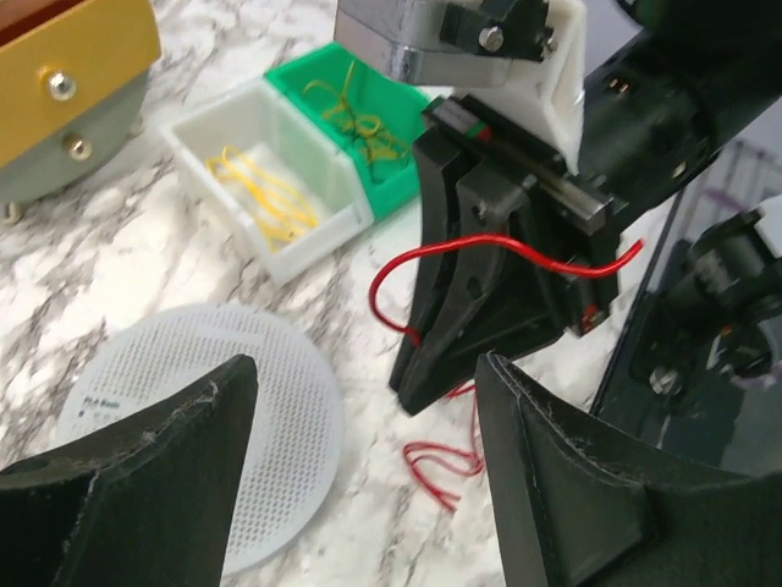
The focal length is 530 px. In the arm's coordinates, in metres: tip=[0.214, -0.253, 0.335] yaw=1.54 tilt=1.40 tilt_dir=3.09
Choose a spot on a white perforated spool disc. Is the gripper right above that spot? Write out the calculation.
White perforated spool disc: at (182, 341)
Going straight down, the gripper lands at: (332, 524)
Offset right in the picture ≈ -0.122 m
Offset up in the picture ≈ 0.119 m
Picture right, in the arm's axes = (cos(yaw), sin(yaw)) = (cos(1.54), sin(1.54)) = (0.031, 1.000)
Picture up, in the arm's axes = (-sin(yaw), cos(yaw)) = (-1.000, 0.031)
Move = offset right · picture right + offset up · picture up = -0.122 · (0.031, 1.000) + 0.119 · (-1.000, 0.031) = (-0.123, -0.118) m
New position = tip + move = (0.214, -0.253) + (-0.123, -0.118) = (0.091, -0.371) m
Distance to move = √((-0.123)² + (-0.118)²) = 0.170 m
Lined up (within 0.02 m)? 0.170 ≥ 0.02, so no
